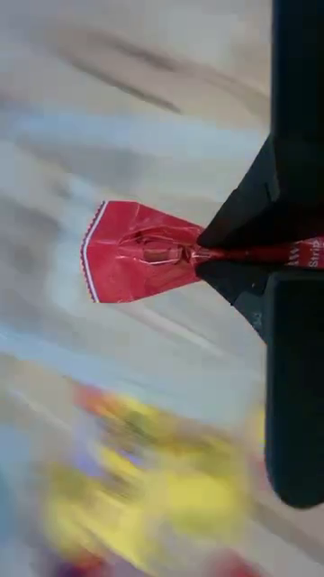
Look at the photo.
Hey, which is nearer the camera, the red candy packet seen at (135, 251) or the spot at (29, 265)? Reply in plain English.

Closer: the red candy packet seen at (135, 251)

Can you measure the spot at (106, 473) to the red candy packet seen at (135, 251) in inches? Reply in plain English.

About 10.6 inches apart.

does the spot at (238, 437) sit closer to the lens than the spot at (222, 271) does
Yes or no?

no

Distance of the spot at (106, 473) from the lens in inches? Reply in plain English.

Depth: 11.2 inches.

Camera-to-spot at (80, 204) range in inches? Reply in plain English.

11.9 inches, roughly.

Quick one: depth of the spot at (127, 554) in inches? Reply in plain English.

10.8 inches.

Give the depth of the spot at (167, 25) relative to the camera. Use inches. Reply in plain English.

About 10.9 inches from the camera.

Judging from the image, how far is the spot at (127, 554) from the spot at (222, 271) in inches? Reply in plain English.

Roughly 12.9 inches.

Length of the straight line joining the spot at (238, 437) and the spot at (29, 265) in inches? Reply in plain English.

About 10.7 inches, straight-line.

